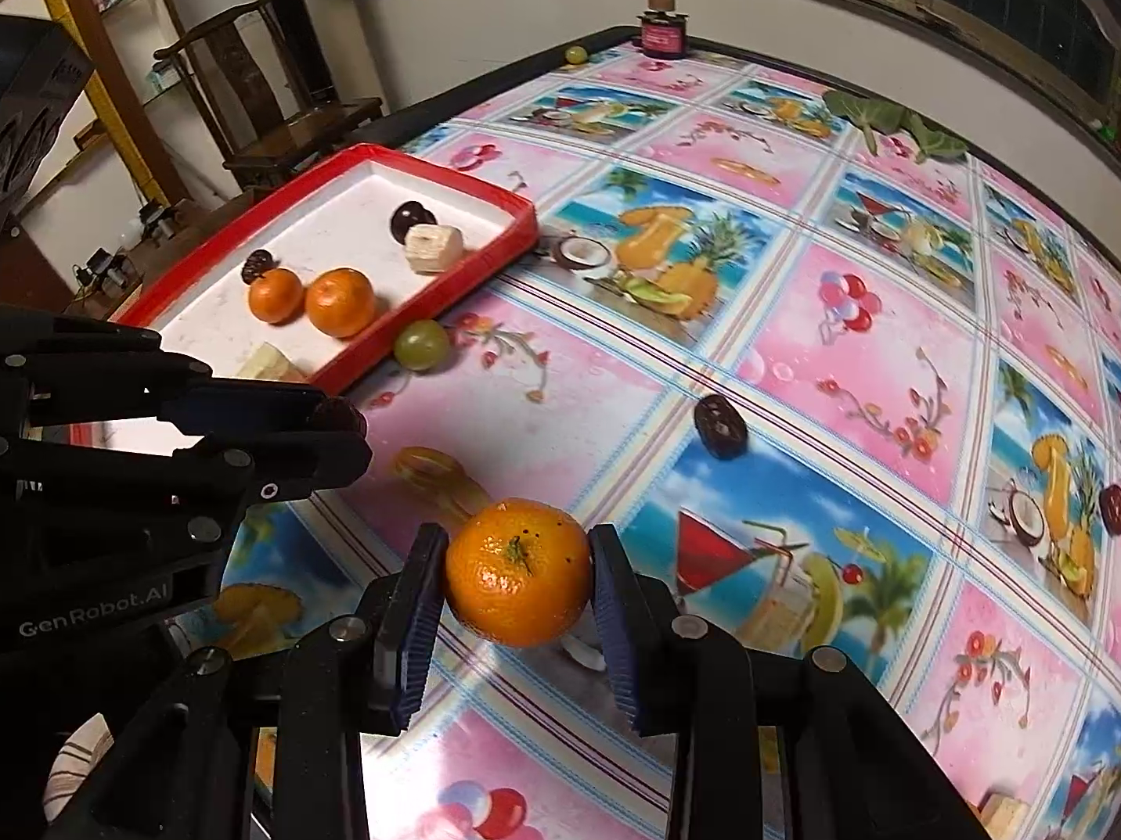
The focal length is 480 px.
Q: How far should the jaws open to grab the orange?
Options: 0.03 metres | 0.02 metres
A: 0.03 metres
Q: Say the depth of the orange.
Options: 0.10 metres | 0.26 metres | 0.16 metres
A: 0.10 metres
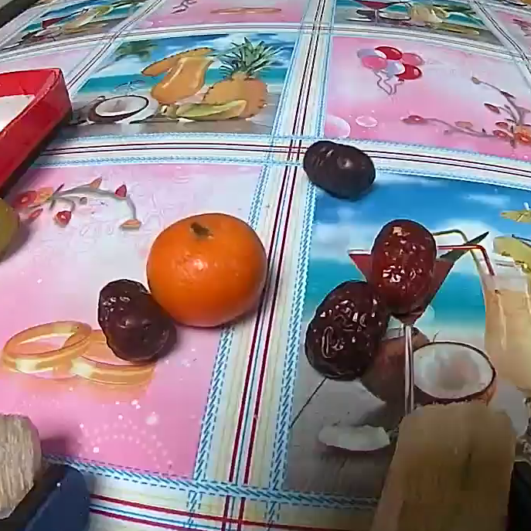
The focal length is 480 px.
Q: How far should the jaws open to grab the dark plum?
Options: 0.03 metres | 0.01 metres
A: 0.03 metres
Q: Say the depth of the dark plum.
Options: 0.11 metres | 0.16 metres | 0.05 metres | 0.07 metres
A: 0.16 metres
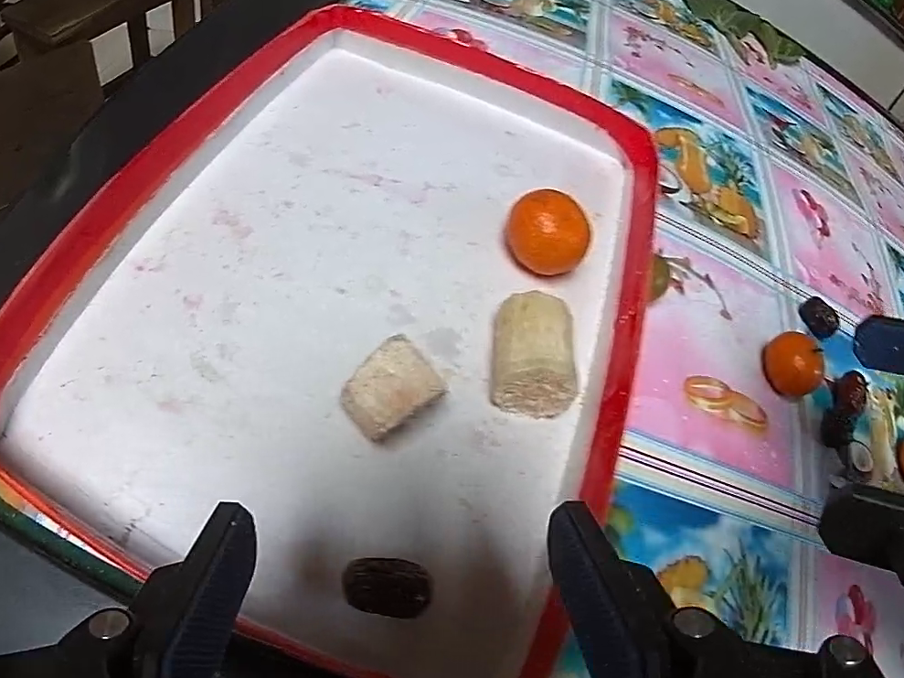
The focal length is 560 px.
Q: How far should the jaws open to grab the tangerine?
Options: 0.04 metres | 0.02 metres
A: 0.04 metres
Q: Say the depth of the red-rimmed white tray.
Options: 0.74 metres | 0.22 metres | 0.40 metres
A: 0.22 metres
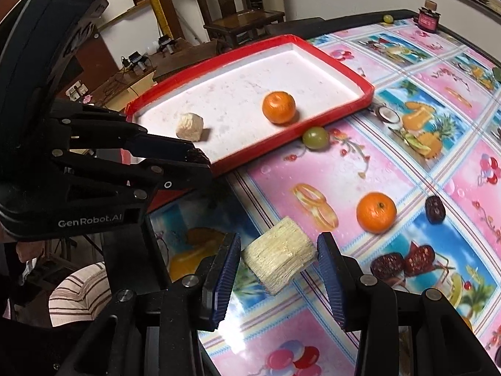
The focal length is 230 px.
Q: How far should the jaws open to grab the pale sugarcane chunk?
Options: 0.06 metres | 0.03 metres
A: 0.03 metres
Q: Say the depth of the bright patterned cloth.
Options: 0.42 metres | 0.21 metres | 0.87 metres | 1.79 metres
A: 0.21 metres
